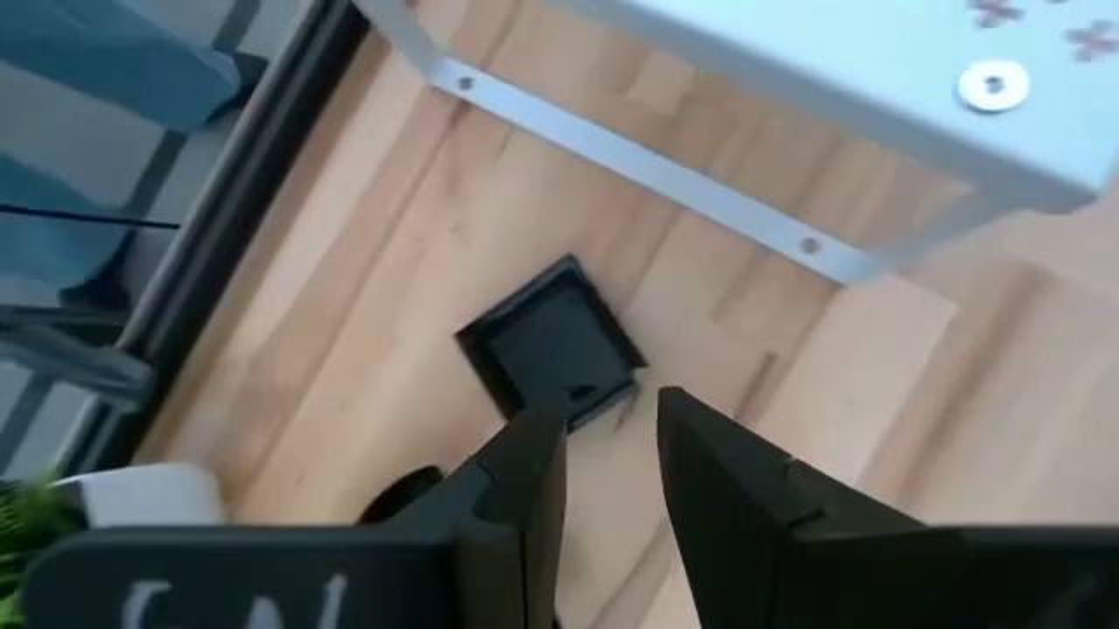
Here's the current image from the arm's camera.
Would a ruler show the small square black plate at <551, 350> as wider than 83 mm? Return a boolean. False
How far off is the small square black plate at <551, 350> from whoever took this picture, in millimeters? 242
